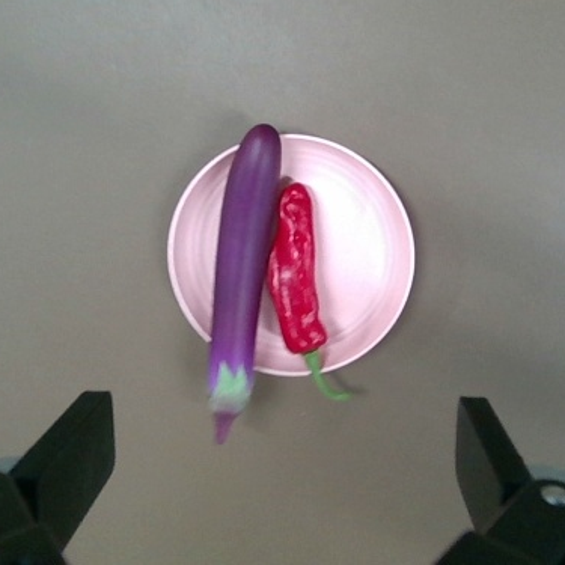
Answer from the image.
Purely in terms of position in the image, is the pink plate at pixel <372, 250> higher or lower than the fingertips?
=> Higher
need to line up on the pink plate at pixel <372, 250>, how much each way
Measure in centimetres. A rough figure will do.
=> Right by 5 centimetres, then up by 0 centimetres
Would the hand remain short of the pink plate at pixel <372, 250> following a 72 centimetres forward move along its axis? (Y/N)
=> N
